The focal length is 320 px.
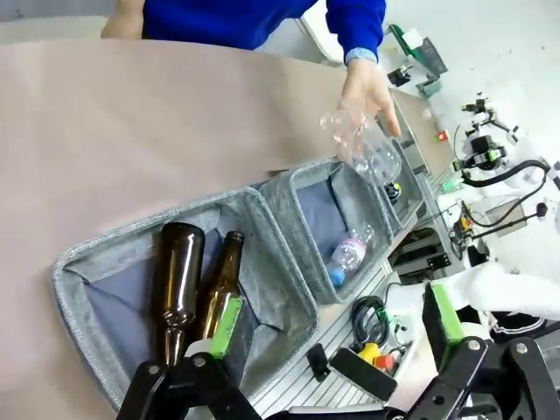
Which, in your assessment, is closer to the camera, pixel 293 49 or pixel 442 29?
pixel 293 49

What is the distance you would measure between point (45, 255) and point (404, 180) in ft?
3.101

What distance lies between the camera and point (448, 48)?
261.1 cm

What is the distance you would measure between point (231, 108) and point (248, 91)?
0.083 meters

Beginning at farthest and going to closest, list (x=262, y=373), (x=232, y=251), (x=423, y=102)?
(x=423, y=102) → (x=232, y=251) → (x=262, y=373)

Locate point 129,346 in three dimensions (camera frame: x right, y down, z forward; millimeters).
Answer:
(-170, 148, 311)

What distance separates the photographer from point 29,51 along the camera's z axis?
12.03 inches

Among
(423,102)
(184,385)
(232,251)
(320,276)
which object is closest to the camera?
(184,385)

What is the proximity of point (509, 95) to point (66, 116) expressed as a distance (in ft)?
11.260

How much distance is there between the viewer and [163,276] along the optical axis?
337 mm

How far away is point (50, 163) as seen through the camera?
310 millimetres

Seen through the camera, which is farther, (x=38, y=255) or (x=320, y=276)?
(x=320, y=276)

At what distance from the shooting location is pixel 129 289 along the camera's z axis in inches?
13.11

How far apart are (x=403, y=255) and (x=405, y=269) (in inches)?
13.66

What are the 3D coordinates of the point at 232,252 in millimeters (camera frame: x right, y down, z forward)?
(-62, 49, 408)

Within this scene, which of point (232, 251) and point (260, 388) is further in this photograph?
point (232, 251)

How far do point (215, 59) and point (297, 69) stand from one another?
29.5cm

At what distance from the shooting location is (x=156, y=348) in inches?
12.86

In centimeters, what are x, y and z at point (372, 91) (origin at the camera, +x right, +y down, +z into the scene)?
(15.9, -21.2, 50.3)

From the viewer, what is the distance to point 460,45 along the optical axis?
2519 millimetres

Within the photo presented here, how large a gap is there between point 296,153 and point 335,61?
0.601 meters

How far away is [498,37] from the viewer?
223.9 centimetres

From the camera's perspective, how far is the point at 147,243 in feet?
1.177
